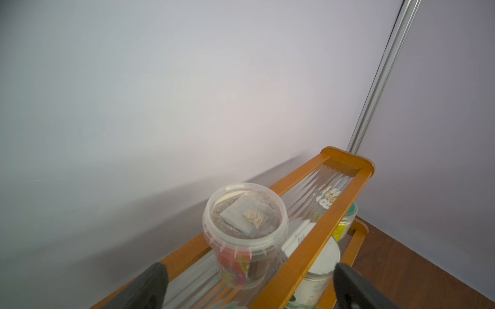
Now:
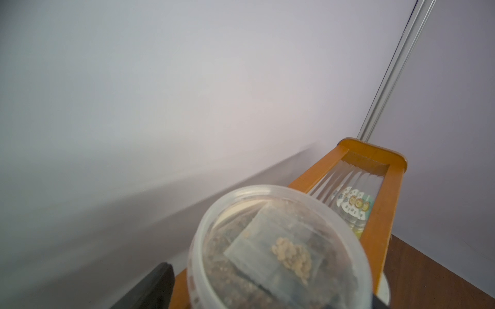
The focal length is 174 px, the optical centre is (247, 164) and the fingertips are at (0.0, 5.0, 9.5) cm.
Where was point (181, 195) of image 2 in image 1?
[193, 194]
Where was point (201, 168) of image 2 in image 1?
[208, 173]
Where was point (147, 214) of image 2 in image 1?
[169, 207]
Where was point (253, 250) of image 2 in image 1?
[234, 214]
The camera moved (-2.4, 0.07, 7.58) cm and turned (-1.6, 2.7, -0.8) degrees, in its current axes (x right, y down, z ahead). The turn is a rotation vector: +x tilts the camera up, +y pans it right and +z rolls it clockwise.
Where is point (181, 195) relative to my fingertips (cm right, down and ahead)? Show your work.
In image 1: (193, 194)
Lens distortion: small
Corrected for the turn = (193, 194) rotated by (1.6, -2.7, 0.8) degrees = (184, 189)
Parallax in y = 189 − 195 = -6 px, too small to triangulate
Depth by eye ≈ 24.1 cm
Right of the camera ≈ -9.1 cm
Down from the camera ≈ 4.0 cm
From the fingertips = (right, down, depth) − fingertips = (-9.1, 4.0, 24.1) − (0.0, 5.0, 9.5) = (-9.1, -1.0, 14.6) cm
Would the fingertips close on that exact spot? no
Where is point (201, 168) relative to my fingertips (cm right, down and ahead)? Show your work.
In image 1: (208, 173)
Lens distortion: small
Corrected for the turn = (208, 173) rotated by (1.6, -2.7, 0.8) degrees = (199, 168)
Parallax in x = 199 − 201 = -2 px, too small to triangulate
Depth by eye ≈ 24.2 cm
Right of the camera = (x − centre x) × depth / focal length = (201 − 247) × 24.2 / 174 = -6.4 cm
Down from the camera = (y − centre y) × depth / focal length = (168 − 164) × 24.2 / 174 = 0.6 cm
From the fingertips = (right, down, depth) − fingertips = (-6.4, 0.6, 24.2) − (0.0, 5.0, 9.5) = (-6.4, -4.4, 14.7) cm
Would the fingertips close on that exact spot? no
